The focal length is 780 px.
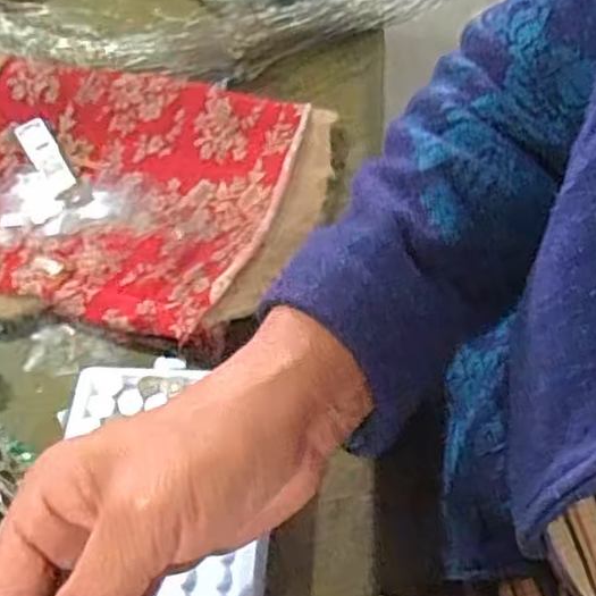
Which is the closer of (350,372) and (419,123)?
(350,372)

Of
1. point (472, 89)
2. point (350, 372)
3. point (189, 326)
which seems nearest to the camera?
point (350, 372)

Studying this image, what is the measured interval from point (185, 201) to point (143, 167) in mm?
37

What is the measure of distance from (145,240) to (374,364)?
21.6cm

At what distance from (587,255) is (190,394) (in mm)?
137

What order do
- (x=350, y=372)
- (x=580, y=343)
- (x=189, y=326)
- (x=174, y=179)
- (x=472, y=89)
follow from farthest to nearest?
1. (x=174, y=179)
2. (x=189, y=326)
3. (x=472, y=89)
4. (x=350, y=372)
5. (x=580, y=343)

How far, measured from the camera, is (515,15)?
325 mm

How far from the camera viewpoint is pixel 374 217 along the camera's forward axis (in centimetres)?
29.7

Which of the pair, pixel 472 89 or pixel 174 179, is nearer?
pixel 472 89

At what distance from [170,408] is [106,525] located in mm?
41

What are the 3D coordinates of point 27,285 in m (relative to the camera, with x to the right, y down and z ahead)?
(-0.147, -0.008, 0.445)

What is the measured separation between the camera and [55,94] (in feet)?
1.618

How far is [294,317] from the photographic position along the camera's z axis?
277 millimetres

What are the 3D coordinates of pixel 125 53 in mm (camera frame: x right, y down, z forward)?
(-107, -155, 501)

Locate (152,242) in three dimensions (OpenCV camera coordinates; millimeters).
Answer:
(-82, -33, 458)

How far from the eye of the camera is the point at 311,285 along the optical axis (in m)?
0.280

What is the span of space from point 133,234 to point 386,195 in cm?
20.1

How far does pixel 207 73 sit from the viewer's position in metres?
0.508

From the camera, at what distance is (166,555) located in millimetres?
239

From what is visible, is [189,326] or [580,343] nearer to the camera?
[580,343]

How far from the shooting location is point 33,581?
259 mm

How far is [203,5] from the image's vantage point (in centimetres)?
55.0

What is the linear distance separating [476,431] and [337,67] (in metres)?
0.262
